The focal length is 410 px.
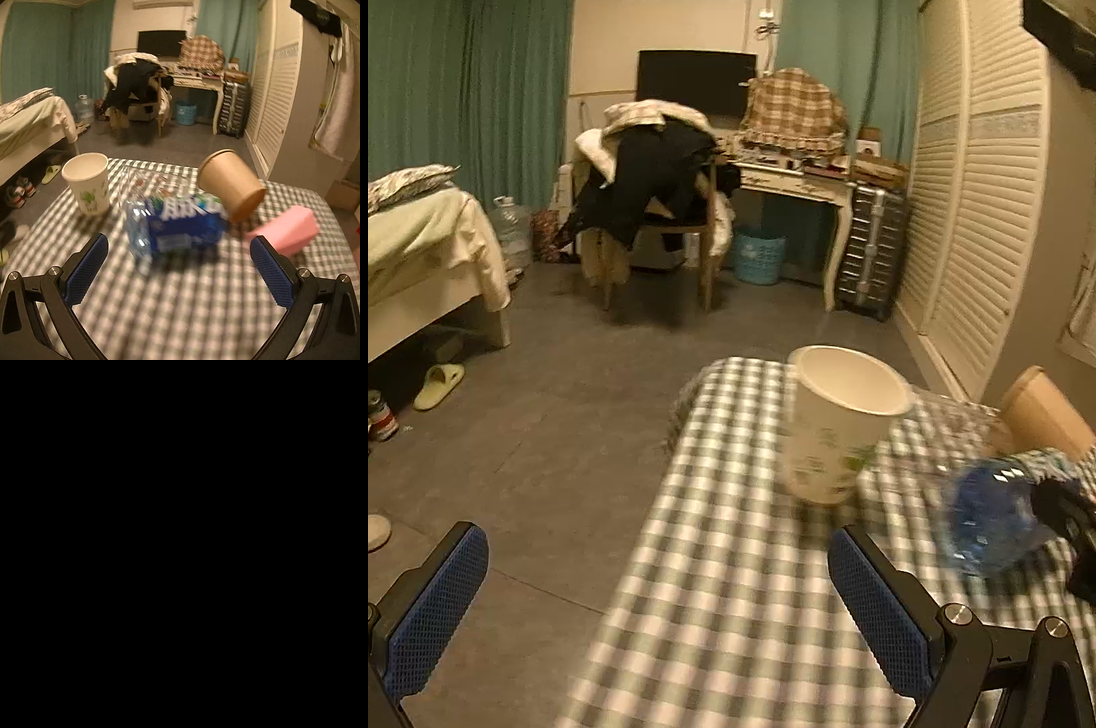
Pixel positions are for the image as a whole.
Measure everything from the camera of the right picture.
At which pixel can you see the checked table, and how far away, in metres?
(740, 655), 0.151 metres

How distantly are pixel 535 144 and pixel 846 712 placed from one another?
10.815 ft

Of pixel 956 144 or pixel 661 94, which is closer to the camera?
pixel 956 144

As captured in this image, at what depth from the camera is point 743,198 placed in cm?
239.8

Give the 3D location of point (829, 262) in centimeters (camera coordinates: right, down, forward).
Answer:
(54.6, -56.2, 219.4)

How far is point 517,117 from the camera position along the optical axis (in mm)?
2402

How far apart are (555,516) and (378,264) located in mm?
741

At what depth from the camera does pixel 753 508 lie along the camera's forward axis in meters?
0.235

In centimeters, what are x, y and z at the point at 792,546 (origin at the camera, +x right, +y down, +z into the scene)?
(3.7, 9.9, 21.3)

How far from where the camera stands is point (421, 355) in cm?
119.9

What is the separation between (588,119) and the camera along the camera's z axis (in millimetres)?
2355

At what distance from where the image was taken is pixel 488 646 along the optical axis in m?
0.480

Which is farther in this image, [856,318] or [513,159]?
[513,159]

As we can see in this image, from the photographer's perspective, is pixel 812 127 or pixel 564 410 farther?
pixel 812 127

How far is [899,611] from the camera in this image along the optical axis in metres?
0.072

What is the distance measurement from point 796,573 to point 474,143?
3.606 m

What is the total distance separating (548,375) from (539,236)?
152.5 centimetres

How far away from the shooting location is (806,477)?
0.236 metres
